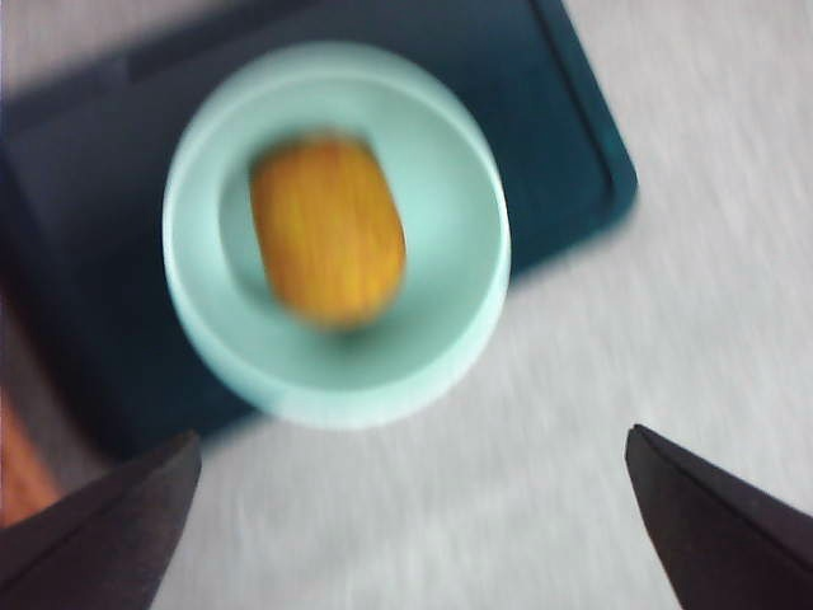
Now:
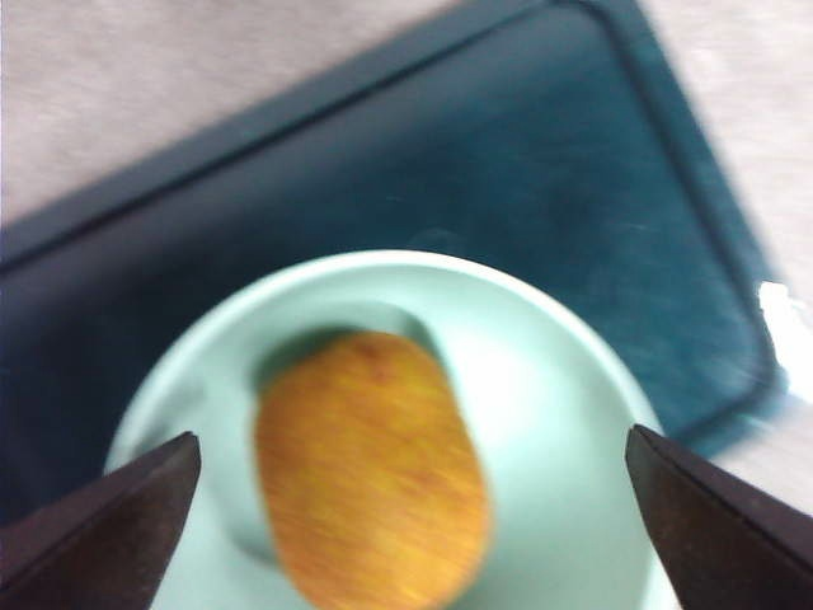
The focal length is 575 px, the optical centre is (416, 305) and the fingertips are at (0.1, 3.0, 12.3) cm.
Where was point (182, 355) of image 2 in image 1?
[198, 141]
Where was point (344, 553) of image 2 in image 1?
[310, 260]
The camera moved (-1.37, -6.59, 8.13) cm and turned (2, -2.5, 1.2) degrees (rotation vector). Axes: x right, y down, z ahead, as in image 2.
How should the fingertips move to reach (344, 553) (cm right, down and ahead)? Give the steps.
Match in image 1: (310, 260)
Lens distortion: small
With the camera's turn undone = (310, 260) rotated by (-2, 2.5, -1.2) degrees = (335, 282)
Shift in y = 282 - 553 = -271 px
Pixels from centre = 282 - 305 = -23 px
Depth = (focal length * move down - pixels from centre * move ahead) / shift = (575 * (-6.59) - (-23) * 8.13) / (-271) = (-3789.25 - (-186.99)) / (-271) = -3602.26 / (-271) = 13.3 cm
Right of the camera = (x - centre x) * depth / focal length = (344 - 416) * 13.3 / 575 = -1.7 cm
Down from the camera = (y - centre y) * depth / focal length = (553 - 305) * 13.3 / 575 = 5.7 cm
From the fingertips = (right, down, depth) - fingertips = (-1.7, 5.7, 13.3) - (0.1, 3.0, 12.3) = (-1.8, 2.7, 1.0) cm
Between the fingers? no
